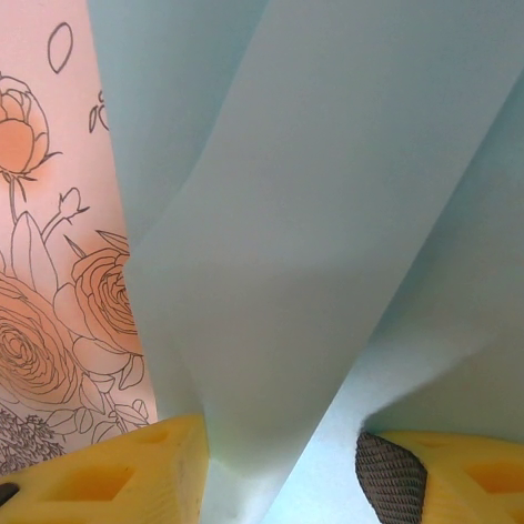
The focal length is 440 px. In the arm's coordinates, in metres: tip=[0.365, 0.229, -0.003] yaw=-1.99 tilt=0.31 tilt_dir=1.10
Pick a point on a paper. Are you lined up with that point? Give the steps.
Paper: at (42, 376)
Going straight down, the gripper lands at: (301, 431)
Offset right in the image ≈ -0.071 m
Offset up in the image ≈ -0.001 m
Image right, in the arm's axes = (cos(yaw), sin(yaw)) = (cos(-1.99), sin(-1.99)) = (-0.407, -0.913)
Image up, in the arm's axes = (-sin(yaw), cos(yaw)) = (0.913, -0.407)
Move = offset right × image right + offset up × image up = -0.071 × (-0.407, -0.913) + (-0.001) × (0.913, -0.407) = (0.028, 0.065) m
Target = tip + move = (0.365, 0.229) + (0.028, 0.065) = (0.393, 0.294) m
Distance to move = √(0.028² + 0.065²) = 0.071 m
Lined up (within 0.02 m)? 0.071 ≥ 0.02, so no
